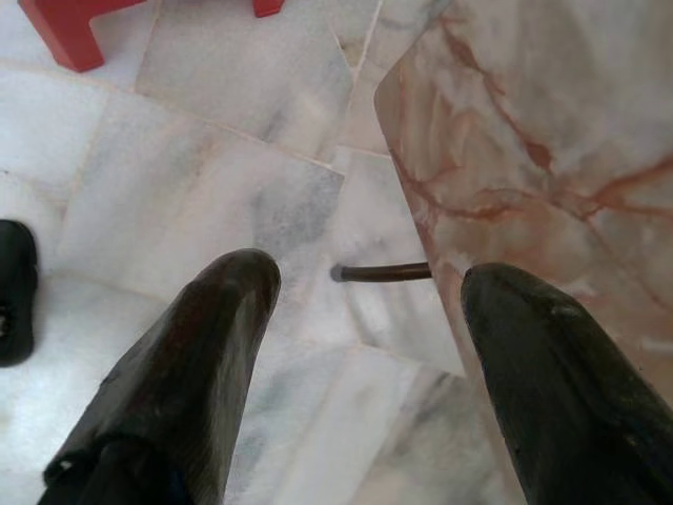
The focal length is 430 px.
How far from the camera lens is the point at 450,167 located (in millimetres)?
354

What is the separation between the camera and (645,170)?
0.207 metres

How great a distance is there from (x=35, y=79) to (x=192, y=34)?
0.225 metres

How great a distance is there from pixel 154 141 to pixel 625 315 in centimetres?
60.7

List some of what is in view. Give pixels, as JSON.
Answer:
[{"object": "thin dark rod", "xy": [384, 274]}]

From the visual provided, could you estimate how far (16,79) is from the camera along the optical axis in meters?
0.581

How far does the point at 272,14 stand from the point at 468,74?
0.479 meters

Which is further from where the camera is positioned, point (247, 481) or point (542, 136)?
point (247, 481)

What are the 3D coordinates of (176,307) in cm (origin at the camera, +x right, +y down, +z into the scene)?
(-2.7, 1.0, 7.1)

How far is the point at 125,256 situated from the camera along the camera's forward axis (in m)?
0.616

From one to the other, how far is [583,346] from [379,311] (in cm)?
65.0

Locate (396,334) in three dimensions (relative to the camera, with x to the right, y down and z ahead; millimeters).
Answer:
(104, 143, 715)

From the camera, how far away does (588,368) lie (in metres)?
0.062

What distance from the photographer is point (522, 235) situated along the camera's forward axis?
0.304 metres

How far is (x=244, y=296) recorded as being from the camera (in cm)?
7.8

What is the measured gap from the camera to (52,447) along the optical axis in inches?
23.54

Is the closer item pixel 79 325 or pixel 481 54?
pixel 481 54

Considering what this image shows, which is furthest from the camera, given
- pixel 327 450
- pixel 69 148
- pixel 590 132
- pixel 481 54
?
pixel 327 450
